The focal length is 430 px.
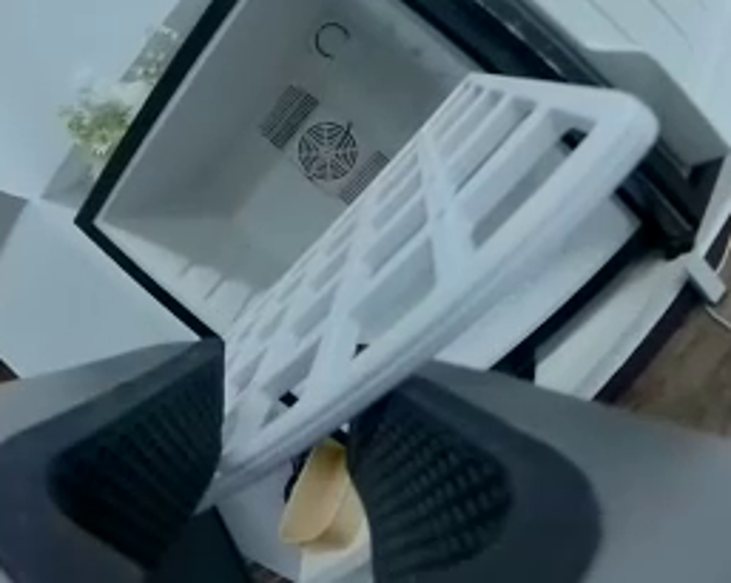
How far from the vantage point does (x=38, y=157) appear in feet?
2.25

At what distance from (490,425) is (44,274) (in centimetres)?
96.7

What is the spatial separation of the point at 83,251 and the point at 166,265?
457 millimetres

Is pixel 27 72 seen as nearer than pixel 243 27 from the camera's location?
No

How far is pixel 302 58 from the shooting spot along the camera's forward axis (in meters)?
0.48

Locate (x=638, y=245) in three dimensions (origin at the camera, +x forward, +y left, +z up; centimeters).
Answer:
(38.5, -25.4, 2.8)

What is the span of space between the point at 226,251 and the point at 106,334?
1.542 ft

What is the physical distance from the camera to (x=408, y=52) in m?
0.47

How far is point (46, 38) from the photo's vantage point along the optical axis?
0.59 meters

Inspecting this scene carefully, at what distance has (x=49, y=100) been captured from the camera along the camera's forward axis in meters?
0.64

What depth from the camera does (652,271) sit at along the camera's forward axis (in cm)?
39.4

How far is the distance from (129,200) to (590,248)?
1.528 feet

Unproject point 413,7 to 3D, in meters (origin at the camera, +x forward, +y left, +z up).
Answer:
(0.284, -0.046, 0.214)

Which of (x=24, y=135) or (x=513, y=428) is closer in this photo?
(x=513, y=428)

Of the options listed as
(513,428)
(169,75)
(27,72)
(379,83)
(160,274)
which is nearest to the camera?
(513,428)

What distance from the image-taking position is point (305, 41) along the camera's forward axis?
47.3cm

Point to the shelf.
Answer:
(439,231)

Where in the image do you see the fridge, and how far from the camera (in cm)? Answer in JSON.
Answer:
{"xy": [322, 106], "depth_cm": 51.8}

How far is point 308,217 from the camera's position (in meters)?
0.60
